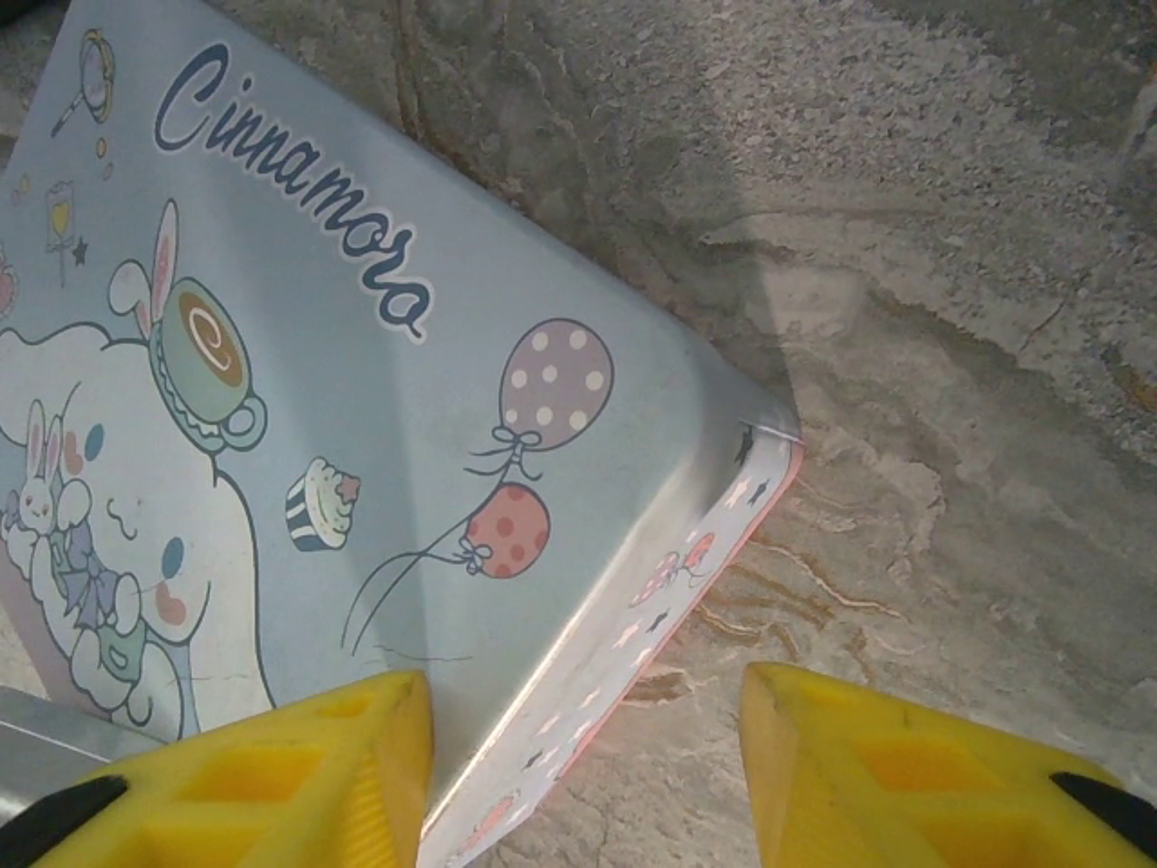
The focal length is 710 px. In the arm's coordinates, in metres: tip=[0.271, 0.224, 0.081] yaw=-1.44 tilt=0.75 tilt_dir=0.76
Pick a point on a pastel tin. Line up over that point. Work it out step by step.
Pastel tin: at (362, 362)
Where the gripper would land: (735, 635)
Error right in the picture ~ -0.032 m
Error up in the picture ~ 0.049 m
Picture right, in the arm's axes = (cos(yaw), sin(yaw)) = (cos(-1.44), sin(-1.44)) = (0.130, -0.991)
Picture up, in the arm's axes = (-sin(yaw), cos(yaw)) = (0.991, 0.130)
Move = error right * picture right + error up * picture up = -0.032 * (0.130, -0.991) + 0.049 * (0.991, 0.130) = (0.044, 0.038) m
Goal = tip + move = (0.271, 0.224) + (0.044, 0.038) = (0.315, 0.262) m
Distance to move = sqrt(0.044**2 + 0.038**2) = 0.058 m
Already lined up (within 0.02 m)? 0.058 >= 0.02, so no
